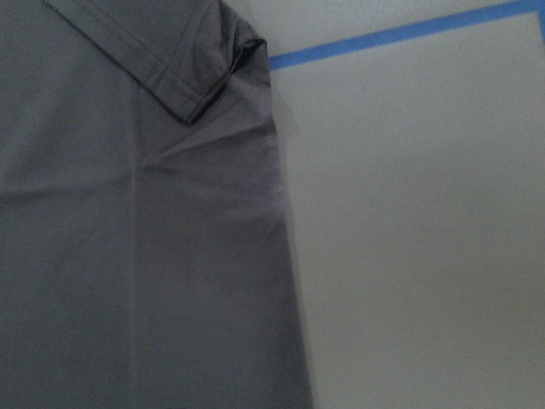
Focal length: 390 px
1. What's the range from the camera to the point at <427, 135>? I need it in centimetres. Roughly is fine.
about 25 centimetres
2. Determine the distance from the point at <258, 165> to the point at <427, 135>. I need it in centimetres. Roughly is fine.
about 11 centimetres
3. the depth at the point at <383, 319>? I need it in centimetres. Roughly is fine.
about 25 centimetres
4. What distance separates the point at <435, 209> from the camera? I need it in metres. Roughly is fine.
about 0.25 metres
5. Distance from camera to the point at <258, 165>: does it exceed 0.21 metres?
yep
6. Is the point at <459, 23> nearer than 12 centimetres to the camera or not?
nope
